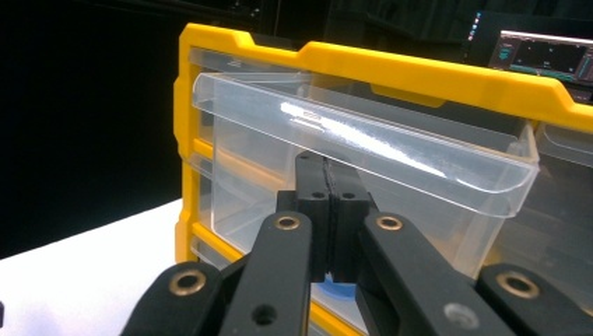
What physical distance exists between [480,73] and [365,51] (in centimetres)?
5.9

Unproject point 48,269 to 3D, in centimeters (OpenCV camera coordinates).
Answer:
(-32.0, 13.1, 39.0)

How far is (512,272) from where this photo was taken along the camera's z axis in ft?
0.200

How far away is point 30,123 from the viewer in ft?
2.400

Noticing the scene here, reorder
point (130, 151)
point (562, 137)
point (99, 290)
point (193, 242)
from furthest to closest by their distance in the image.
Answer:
point (130, 151) → point (99, 290) → point (193, 242) → point (562, 137)

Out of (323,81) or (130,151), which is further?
(130,151)

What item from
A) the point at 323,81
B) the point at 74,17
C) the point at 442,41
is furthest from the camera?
the point at 442,41

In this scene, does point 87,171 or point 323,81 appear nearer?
point 323,81

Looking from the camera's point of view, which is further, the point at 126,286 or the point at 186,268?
the point at 126,286

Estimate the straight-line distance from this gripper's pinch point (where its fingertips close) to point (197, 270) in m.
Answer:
0.060

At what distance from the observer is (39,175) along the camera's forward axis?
77.6 cm

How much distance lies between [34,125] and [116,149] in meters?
0.204

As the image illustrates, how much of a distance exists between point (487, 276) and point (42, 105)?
963 millimetres

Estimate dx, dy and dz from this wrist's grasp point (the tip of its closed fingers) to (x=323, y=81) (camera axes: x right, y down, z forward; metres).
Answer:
(0.010, -0.063, 0.088)

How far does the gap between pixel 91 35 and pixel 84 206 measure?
0.475m

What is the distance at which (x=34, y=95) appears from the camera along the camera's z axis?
0.722 m

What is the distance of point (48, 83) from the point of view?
2.414 feet

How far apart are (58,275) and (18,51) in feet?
1.935

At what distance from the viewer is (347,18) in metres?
1.735

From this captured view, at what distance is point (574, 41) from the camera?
1.249m

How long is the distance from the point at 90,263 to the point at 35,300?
68 mm

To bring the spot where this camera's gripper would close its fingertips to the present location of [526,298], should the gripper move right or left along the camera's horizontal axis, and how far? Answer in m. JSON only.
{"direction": "right", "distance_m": 0.033}

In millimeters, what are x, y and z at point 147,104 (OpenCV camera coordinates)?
(-463, -198, 946)

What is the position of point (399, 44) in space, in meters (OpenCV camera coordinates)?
(0.720, -0.860, 2.107)

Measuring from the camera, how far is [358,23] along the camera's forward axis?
1.733 meters

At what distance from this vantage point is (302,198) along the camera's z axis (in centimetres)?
8.4

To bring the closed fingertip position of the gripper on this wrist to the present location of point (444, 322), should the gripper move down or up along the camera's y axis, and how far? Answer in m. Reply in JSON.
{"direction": "down", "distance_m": 0.018}
